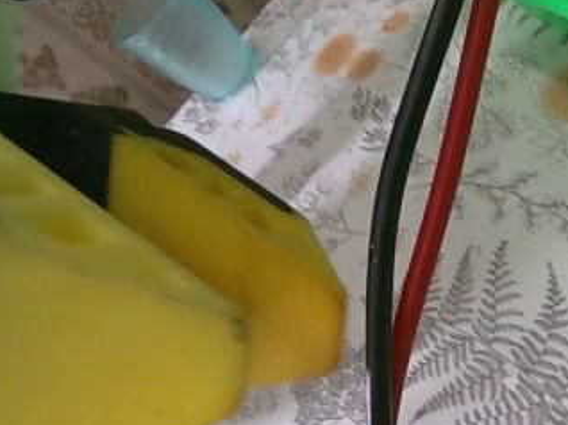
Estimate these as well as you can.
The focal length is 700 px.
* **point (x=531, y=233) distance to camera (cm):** 33
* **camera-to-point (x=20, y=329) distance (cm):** 8
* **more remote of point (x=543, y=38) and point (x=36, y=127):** point (x=543, y=38)
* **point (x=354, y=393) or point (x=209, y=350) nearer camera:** point (x=209, y=350)
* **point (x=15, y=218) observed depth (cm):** 9
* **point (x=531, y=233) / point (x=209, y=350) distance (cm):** 28
